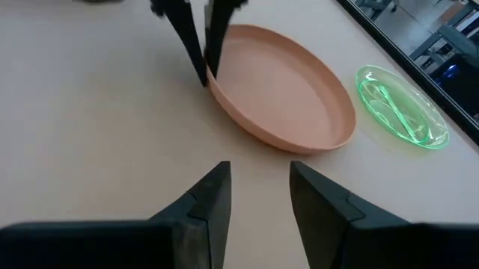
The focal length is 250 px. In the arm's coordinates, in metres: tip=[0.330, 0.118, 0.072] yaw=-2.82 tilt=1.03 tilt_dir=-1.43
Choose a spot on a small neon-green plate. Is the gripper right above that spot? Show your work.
Small neon-green plate: at (400, 107)
Going straight down, the gripper lands at: (220, 228)
Error right in the picture ≈ 0.271 m
Error up in the picture ≈ 0.207 m
Picture right, in the arm's axes = (cos(yaw), sin(yaw)) = (cos(-2.82), sin(-2.82)) = (-0.949, -0.316)
Picture up, in the arm's axes = (-sin(yaw), cos(yaw)) = (0.316, -0.949)
Move = error right × picture right + error up × picture up = 0.271 × (-0.949, -0.316) + 0.207 × (0.316, -0.949) = (-0.192, -0.282) m
Target = tip + move = (0.330, 0.118) + (-0.192, -0.282) = (0.138, -0.164) m
Distance to move = √((-0.192)² + (-0.282)²) = 0.341 m
Lined up (within 0.02 m)? 0.341 ≥ 0.02, so no
